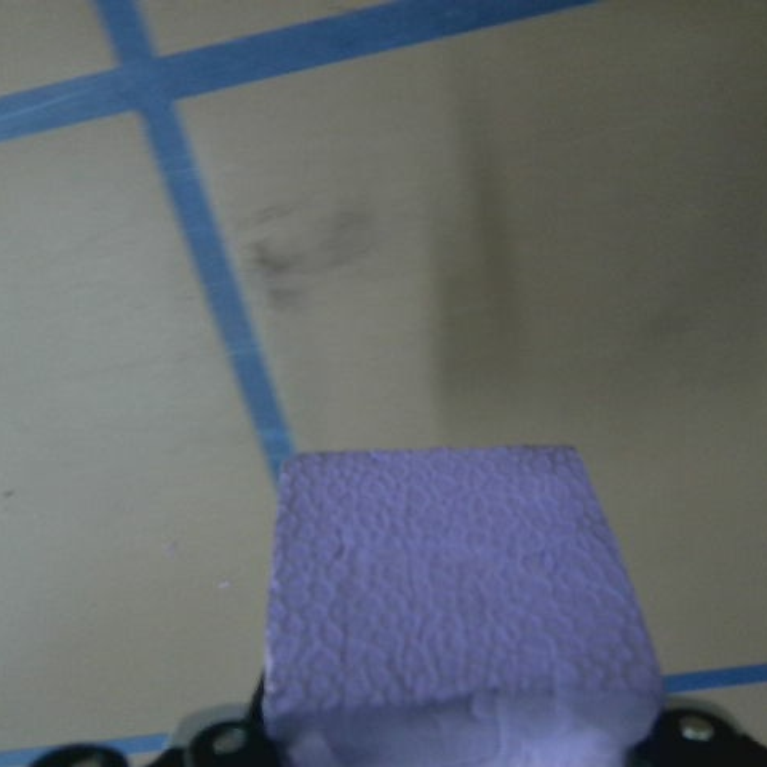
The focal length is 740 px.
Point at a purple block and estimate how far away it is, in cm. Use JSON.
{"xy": [454, 615], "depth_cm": 11.7}
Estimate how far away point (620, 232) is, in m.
0.197
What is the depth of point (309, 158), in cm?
18.9
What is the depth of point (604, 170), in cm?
18.9
